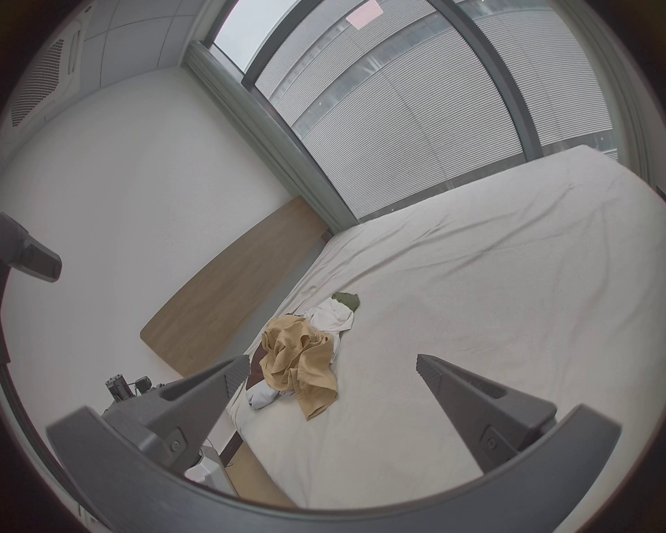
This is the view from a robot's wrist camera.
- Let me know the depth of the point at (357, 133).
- 1.070 metres
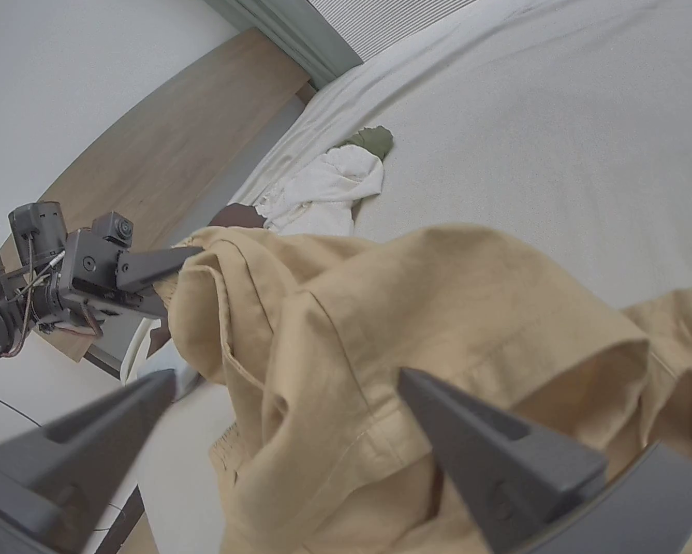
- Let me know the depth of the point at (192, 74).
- 0.717 metres
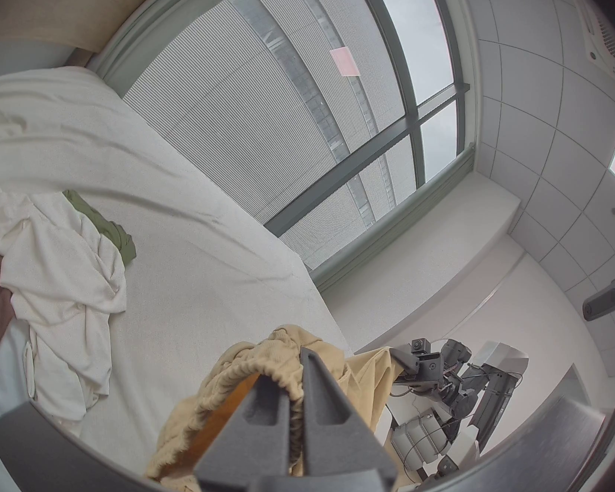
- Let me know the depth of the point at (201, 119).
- 0.863 metres
